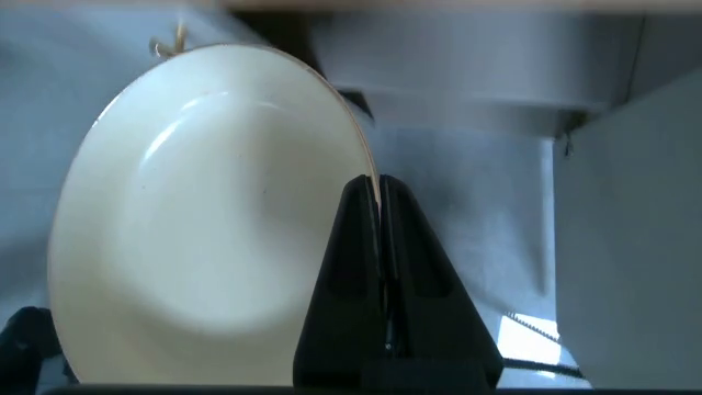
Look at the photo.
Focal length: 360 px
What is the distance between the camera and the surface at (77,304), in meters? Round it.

0.15 m

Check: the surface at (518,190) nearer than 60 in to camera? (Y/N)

Y

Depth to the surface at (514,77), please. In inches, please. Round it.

19 in

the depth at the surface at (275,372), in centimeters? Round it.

14 cm

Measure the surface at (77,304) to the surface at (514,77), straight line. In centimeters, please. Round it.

52 cm

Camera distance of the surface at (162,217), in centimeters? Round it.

17 cm

